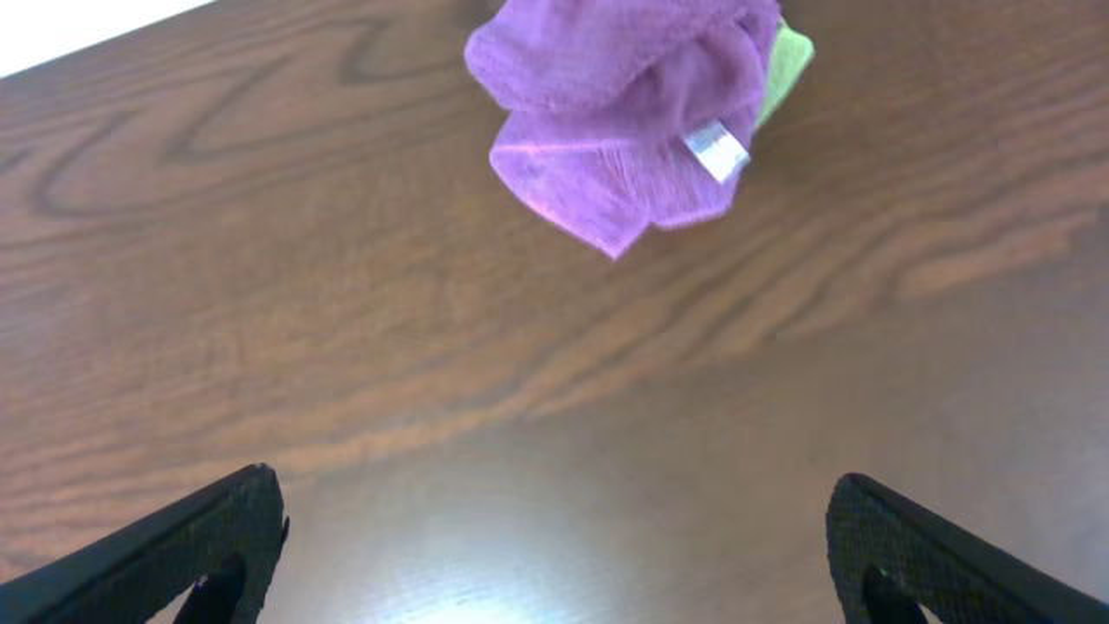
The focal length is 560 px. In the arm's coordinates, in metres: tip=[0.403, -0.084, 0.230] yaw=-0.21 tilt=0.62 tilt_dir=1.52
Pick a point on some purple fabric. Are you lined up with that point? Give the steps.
Purple fabric: pixel (610, 71)
Going straight down, the gripper lands at: (595, 444)
Offset right in the image ≈ 0.011 m
Offset up in the image ≈ 0.196 m
Image right, in the arm's axes = (cos(yaw), sin(yaw)) = (cos(-0.21), sin(-0.21)) = (0.978, -0.208)
Image up, in the arm's axes = (-sin(yaw), cos(yaw)) = (0.208, 0.978)
Move = offset right × image right + offset up × image up = 0.011 × (0.978, -0.208) + 0.196 × (0.208, 0.978) = (0.052, 0.189) m
Goal = tip + move = (0.403, -0.084) + (0.052, 0.189) = (0.455, 0.105) m
Distance to move = √(0.052² + 0.189²) = 0.196 m
Lined up (within 0.02 m)? 0.196 ≥ 0.02, so no
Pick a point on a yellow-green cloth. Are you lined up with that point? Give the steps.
Yellow-green cloth: pixel (794, 51)
Going straight down, the gripper lands at: (595, 444)
Offset right in the image ≈ 0.118 m
Offset up in the image ≈ 0.224 m
Image right, in the arm's axes = (cos(yaw), sin(yaw)) = (cos(-0.21), sin(-0.21)) = (0.978, -0.208)
Image up, in the arm's axes = (-sin(yaw), cos(yaw)) = (0.208, 0.978)
Move = offset right × image right + offset up × image up = 0.118 × (0.978, -0.208) + 0.224 × (0.208, 0.978) = (0.162, 0.195) m
Goal = tip + move = (0.403, -0.084) + (0.162, 0.195) = (0.565, 0.111) m
Distance to move = √(0.162² + 0.195²) = 0.254 m
Lined up (within 0.02 m)? 0.254 ≥ 0.02, so no
